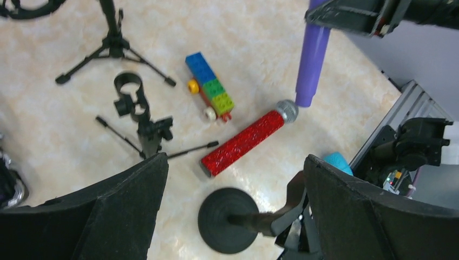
Sideways, where's the round-base stand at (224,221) compared to the fingertips (meters)? Just the number. Count right as positive.
-0.014
Please say whether the red microphone lies to the right of the robot's hand. True or false?
true
Distance from the jaw tips to the round-base stand along the approach axis (meters)? Just the number.
0.056
Measured only along the gripper's pointing direction, how far away from the fingertips is the red microphone (meters)? Just the number.
0.182
